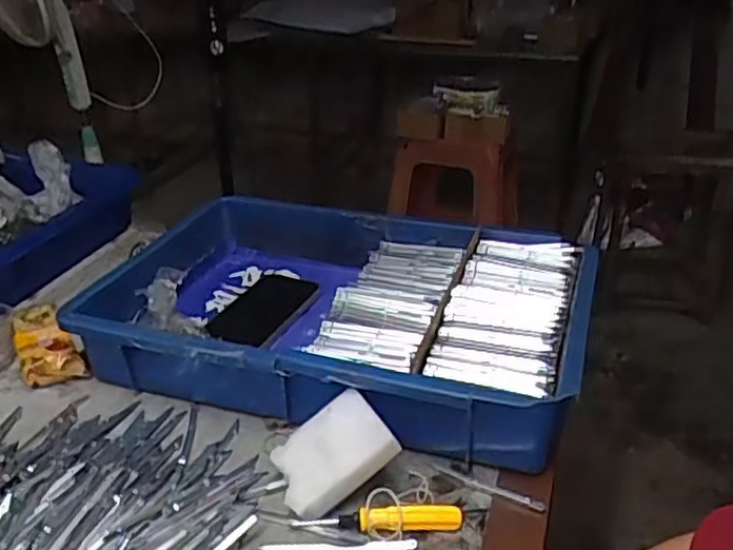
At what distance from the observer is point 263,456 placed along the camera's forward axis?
21.24 inches

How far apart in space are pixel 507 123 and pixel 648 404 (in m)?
0.69

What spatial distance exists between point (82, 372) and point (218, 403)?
0.13 m

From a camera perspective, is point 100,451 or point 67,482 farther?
point 100,451

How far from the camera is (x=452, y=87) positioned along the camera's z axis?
1629 mm

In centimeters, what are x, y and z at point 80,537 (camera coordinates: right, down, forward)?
(-18.3, 16.8, 44.5)

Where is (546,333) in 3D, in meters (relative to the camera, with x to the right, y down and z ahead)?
(0.141, 0.046, 0.554)

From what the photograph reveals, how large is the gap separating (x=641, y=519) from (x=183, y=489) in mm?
1025

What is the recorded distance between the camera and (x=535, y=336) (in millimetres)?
551

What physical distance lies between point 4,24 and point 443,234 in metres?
1.54

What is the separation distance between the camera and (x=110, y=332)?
56.6 cm

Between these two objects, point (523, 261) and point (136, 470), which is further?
point (523, 261)

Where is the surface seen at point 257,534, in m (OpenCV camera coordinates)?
(-0.074, 0.176, 0.475)

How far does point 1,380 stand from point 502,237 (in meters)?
0.48

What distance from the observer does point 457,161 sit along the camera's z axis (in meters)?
1.68

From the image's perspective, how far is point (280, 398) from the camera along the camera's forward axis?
551 mm

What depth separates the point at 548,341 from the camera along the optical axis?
1.797ft

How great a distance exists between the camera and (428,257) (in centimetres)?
71.2

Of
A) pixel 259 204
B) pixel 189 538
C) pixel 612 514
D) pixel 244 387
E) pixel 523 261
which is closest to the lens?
pixel 189 538

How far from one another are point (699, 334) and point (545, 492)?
4.562ft

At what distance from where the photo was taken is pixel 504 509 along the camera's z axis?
19.21 inches

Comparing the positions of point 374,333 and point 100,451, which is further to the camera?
point 374,333

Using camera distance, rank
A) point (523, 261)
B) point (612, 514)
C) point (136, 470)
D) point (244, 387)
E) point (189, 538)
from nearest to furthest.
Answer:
1. point (189, 538)
2. point (136, 470)
3. point (244, 387)
4. point (523, 261)
5. point (612, 514)
